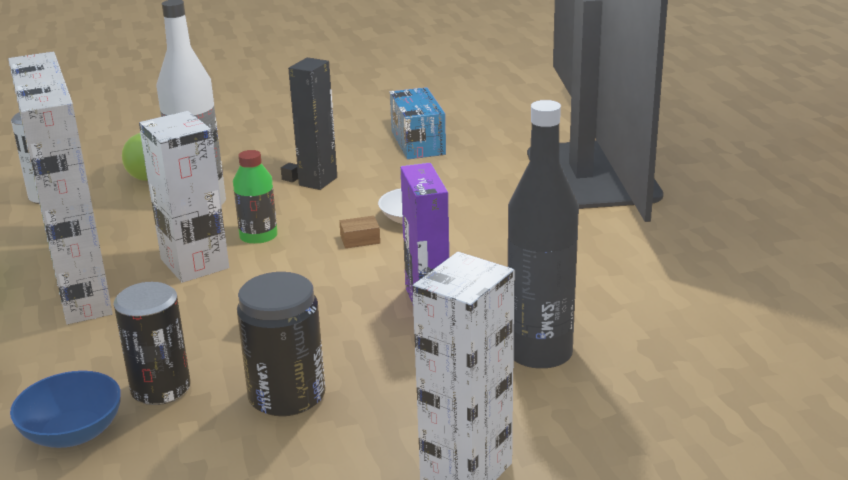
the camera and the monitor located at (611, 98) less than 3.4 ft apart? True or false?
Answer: false
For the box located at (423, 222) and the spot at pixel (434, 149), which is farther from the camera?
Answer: the spot at pixel (434, 149)
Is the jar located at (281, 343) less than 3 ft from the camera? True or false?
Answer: false
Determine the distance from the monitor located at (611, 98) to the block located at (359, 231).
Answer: around 1.3 ft
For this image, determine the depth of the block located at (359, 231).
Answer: around 4.9 ft
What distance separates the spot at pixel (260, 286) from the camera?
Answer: around 3.8 ft
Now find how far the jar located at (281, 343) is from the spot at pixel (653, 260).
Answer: around 1.8 ft
